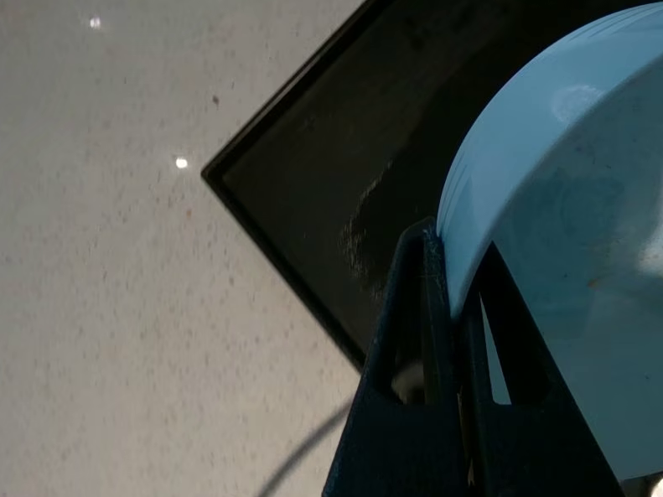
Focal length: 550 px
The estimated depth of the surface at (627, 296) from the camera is 16 cm.
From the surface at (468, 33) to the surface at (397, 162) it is 8 cm.
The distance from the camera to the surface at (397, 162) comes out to 31 cm.
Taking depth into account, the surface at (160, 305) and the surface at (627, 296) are 28 cm apart.
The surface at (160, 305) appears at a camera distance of 36 cm.
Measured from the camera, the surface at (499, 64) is 30 cm away.
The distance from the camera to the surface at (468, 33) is 30 cm.
